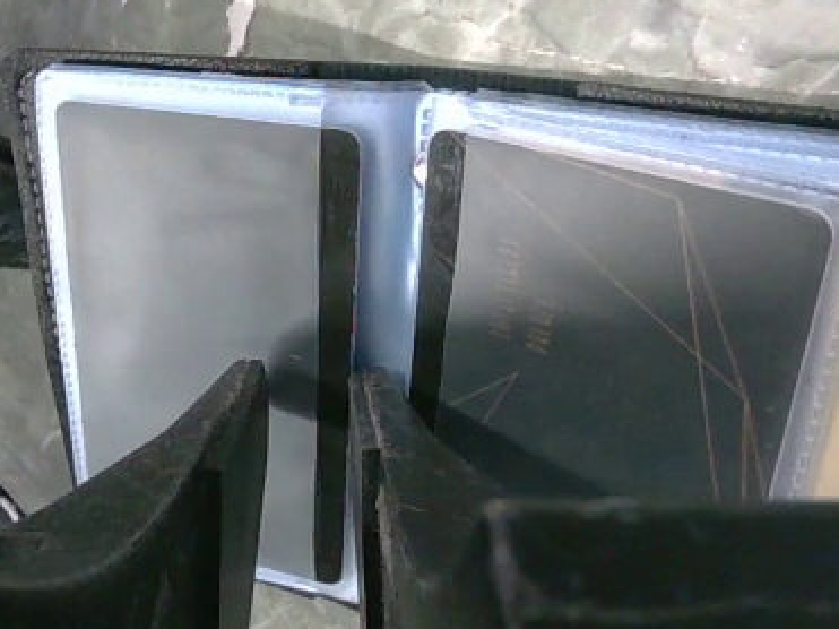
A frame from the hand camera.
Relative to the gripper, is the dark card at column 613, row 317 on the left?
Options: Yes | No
No
